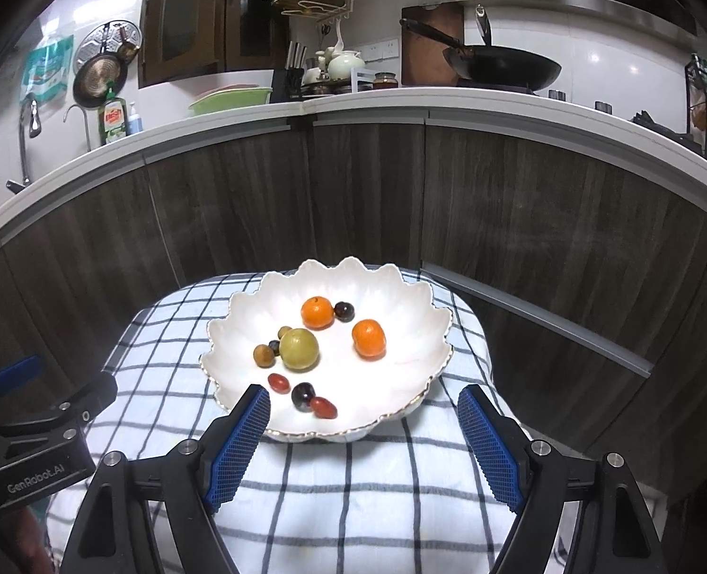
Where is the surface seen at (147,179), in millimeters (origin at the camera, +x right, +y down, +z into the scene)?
(-446, -240, 484)

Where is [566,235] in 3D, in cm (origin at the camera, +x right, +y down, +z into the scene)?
(36.1, -9.5, 39.5)

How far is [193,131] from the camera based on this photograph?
19.82 inches

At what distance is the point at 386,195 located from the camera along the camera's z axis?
0.646m

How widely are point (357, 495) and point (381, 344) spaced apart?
0.562 feet

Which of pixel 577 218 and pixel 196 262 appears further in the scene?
pixel 196 262

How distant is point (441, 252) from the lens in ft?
2.004

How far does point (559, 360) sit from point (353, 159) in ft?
2.152

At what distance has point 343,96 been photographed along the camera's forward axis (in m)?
0.571

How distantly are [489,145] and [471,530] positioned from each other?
0.545m

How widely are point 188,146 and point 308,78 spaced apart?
2.675ft

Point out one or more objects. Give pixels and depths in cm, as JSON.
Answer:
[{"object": "red oblong fruit", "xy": [278, 383], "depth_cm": 30.3}, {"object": "green round fruit", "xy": [299, 348], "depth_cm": 32.0}, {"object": "white scalloped bowl", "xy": [246, 311], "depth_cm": 37.9}, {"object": "dark grape", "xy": [303, 393], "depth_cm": 27.9}]

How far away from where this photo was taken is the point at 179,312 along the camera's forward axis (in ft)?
1.487

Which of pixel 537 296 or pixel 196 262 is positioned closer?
pixel 537 296

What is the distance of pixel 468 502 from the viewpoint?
185 mm

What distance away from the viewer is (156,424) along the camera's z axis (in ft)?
0.862

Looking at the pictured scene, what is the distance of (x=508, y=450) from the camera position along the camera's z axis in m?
0.066

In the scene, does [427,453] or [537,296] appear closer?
[427,453]
